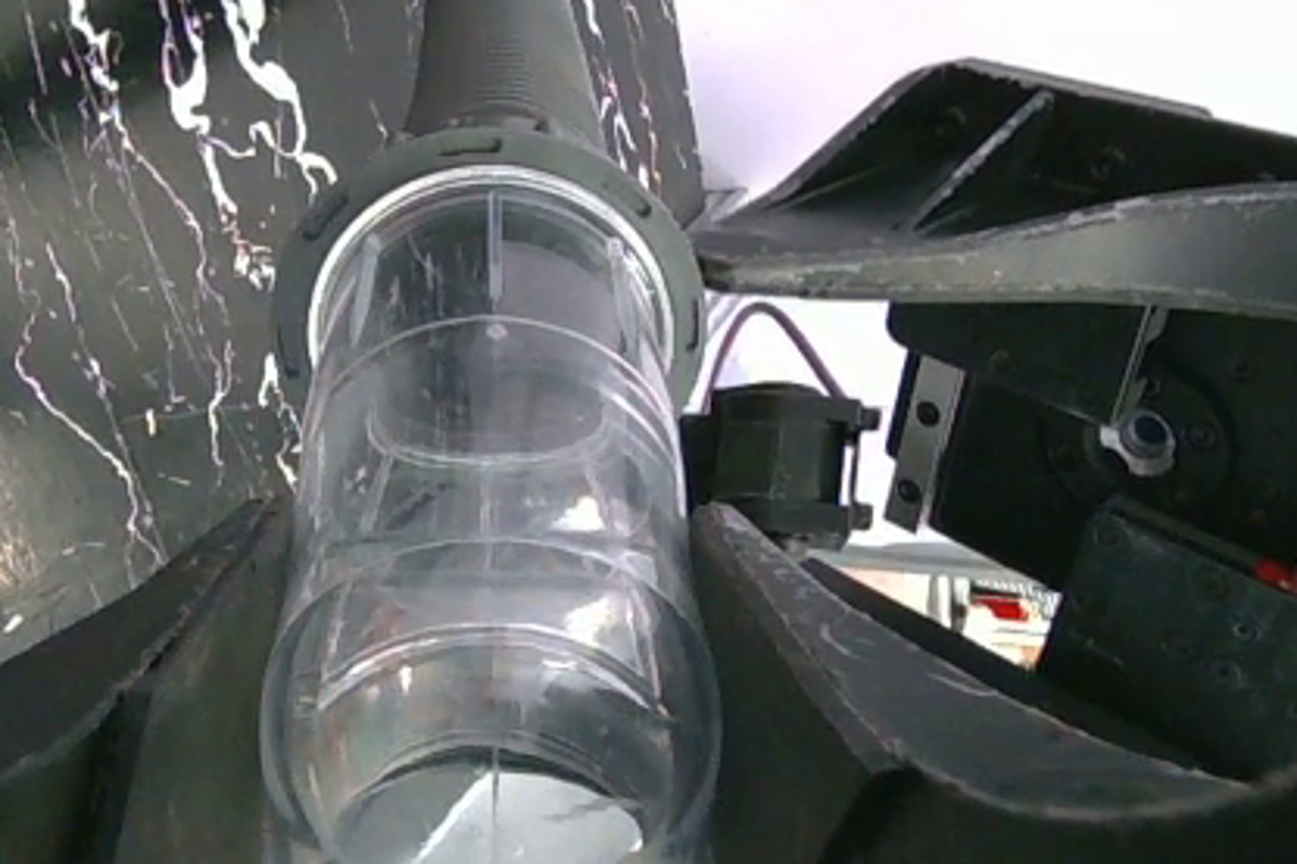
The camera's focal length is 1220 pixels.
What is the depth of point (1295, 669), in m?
0.216
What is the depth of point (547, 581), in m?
0.115
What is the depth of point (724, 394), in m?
0.601
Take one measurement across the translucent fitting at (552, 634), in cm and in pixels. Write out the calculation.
Actual size ≈ 4.1 cm
Edges: (283, 631), (700, 637)
Apparent size = √((700 - 283)² + (637 - 631)²) = 417 px
